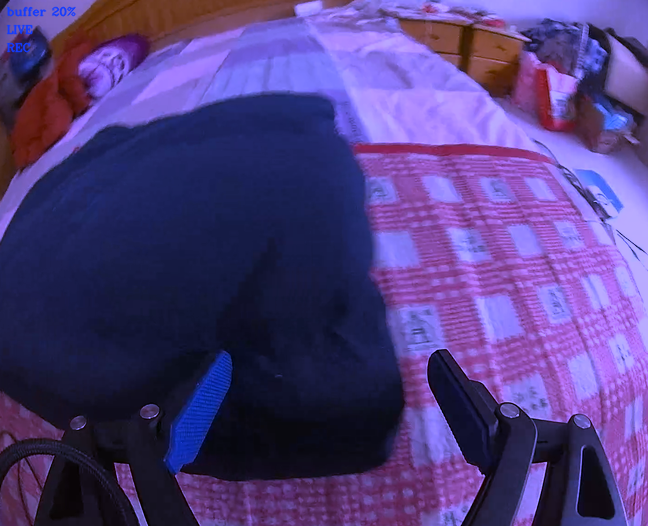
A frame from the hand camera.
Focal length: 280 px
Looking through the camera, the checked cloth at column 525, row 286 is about 22.8 cm away.
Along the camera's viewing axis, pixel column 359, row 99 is 45.1 cm out.
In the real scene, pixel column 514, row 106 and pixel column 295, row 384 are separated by 216.5 cm, point to point.
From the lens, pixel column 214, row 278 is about 14.9 cm away.
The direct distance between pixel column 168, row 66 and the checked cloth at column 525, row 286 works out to 136.4 cm.
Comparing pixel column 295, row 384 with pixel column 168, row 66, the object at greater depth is pixel column 168, row 66.
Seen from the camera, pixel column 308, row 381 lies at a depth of 12.3 cm.
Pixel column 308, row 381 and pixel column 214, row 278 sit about 7.5 cm from each other.
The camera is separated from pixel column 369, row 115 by 41.5 cm.
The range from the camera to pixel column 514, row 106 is 141.4 cm.
